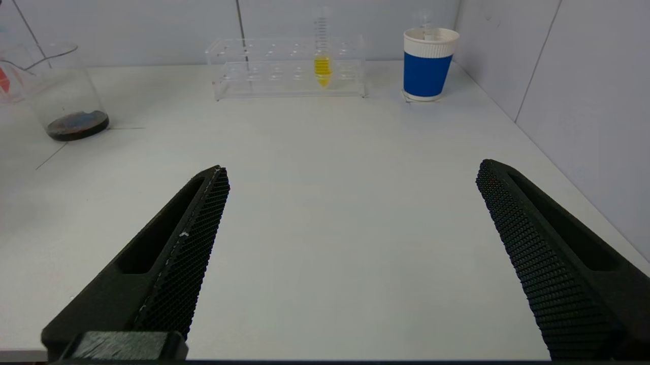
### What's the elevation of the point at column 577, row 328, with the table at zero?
about 14.3 cm

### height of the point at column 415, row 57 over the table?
about 6.6 cm

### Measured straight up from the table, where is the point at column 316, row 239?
about 0.0 cm

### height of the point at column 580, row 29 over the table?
about 12.9 cm

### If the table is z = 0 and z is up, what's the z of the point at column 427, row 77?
about 4.0 cm

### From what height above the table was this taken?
about 21.4 cm

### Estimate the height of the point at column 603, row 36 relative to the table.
about 12.9 cm

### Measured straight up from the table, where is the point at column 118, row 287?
about 15.3 cm

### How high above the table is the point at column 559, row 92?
about 6.7 cm

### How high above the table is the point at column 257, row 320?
about 0.0 cm

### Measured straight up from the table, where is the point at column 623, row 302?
about 15.3 cm

